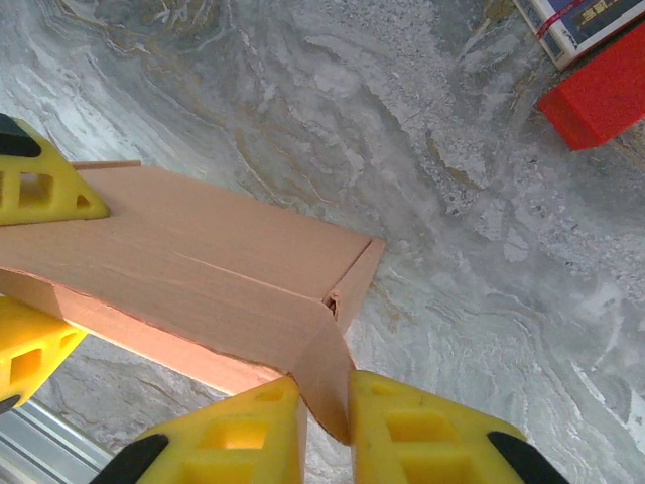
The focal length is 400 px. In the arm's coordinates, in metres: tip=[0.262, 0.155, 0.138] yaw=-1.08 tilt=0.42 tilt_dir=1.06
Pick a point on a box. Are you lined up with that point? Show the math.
Box: pixel (569, 27)
Where the gripper would land: (328, 391)
Error right in the image ≈ 0.081 m
Error up in the image ≈ 0.115 m
Image right, in the arm's axes = (cos(yaw), sin(yaw)) = (cos(-1.08), sin(-1.08)) = (0.471, -0.882)
Image up, in the arm's axes = (-sin(yaw), cos(yaw)) = (0.882, 0.471)
Move = error right * image right + error up * image up = 0.081 * (0.471, -0.882) + 0.115 * (0.882, 0.471) = (0.140, -0.017) m
Target = tip + move = (0.262, 0.155) + (0.140, -0.017) = (0.402, 0.138) m
Length of the move = sqrt(0.140^2 + (-0.017)^2) = 0.141 m
Lined up (within 0.02 m)? 0.141 >= 0.02, so no
